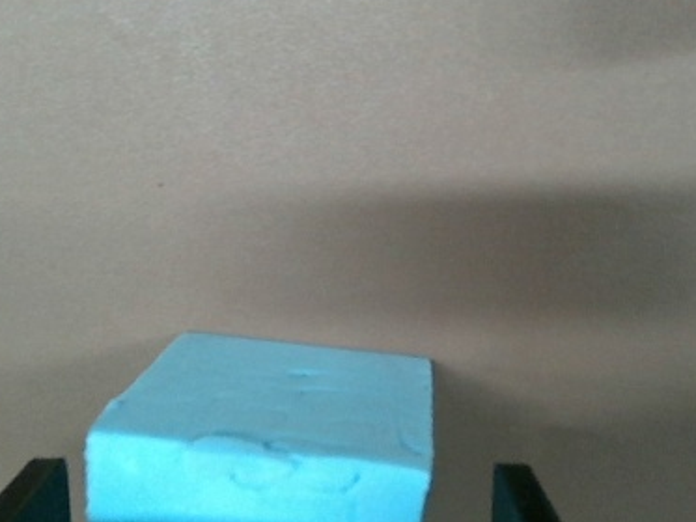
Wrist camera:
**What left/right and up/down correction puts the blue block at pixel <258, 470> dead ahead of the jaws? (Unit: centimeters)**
left: 0.3 cm and up: 1.8 cm

